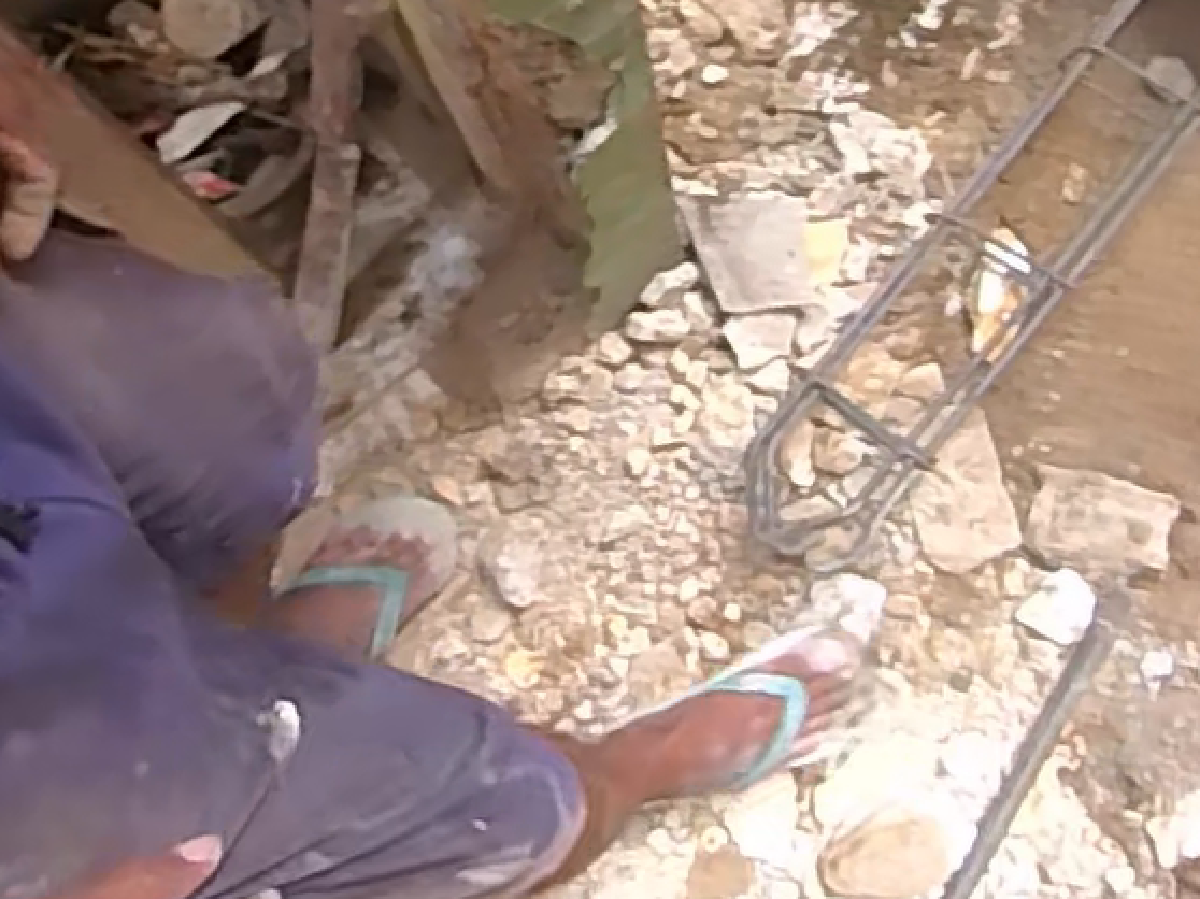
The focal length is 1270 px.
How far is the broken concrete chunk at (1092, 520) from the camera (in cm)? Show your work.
Edge pixels: (1028, 509), (1169, 543)
Actual span ≈ 13.1 cm
Span in pixels = √((1169 - 1028)² + (543 - 509)²) = 145 px
Distance from the camera = focal length × actual span / span in pixels = 1270 × 13.1 / 145 = 114.7 cm
